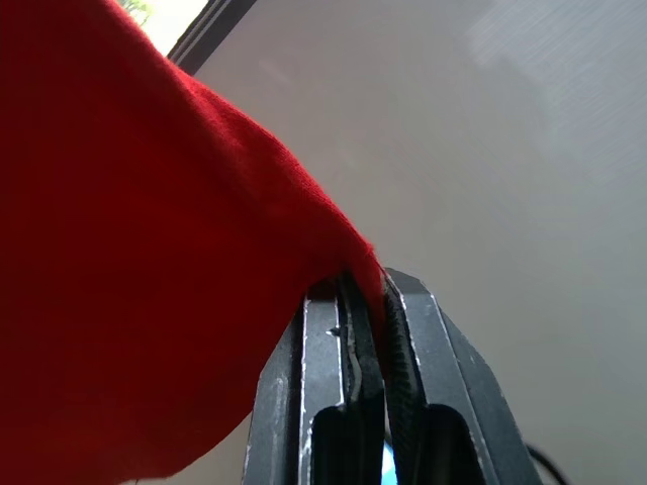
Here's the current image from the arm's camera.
Q1. For this image, determine the depth of pixel [168, 123].
1: 8.0 centimetres
2: 14.8 centimetres
A1. 1

Q2. For this image, determine the depth of pixel [369, 293].
1: 8.2 centimetres
2: 5.5 centimetres
A2. 1

Q3. For this image, determine the depth of pixel [127, 43].
1: 7.1 centimetres
2: 14.1 centimetres
3: 27.9 centimetres
4: 3.6 centimetres
A3. 1

Q4. For this image, determine the depth of pixel [456, 336].
1: 14.1 centimetres
2: 27.9 centimetres
3: 3.6 centimetres
4: 7.1 centimetres
A4. 4

